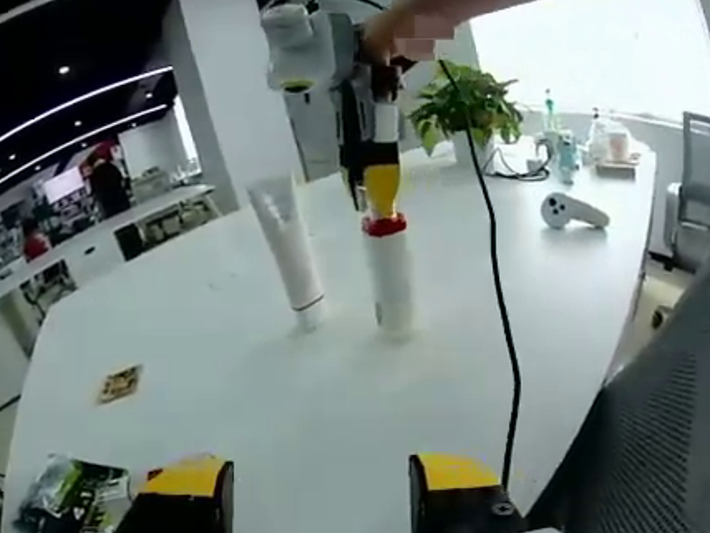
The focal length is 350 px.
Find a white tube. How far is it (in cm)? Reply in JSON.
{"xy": [272, 196], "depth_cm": 36.3}
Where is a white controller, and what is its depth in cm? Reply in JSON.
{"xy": [559, 208], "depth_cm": 48.5}
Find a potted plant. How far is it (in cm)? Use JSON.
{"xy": [478, 108], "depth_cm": 87.3}
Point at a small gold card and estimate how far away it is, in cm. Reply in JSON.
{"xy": [118, 386], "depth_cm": 41.5}
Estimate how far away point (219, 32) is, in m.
2.287
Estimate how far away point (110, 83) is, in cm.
360.2
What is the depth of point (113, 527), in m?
0.220
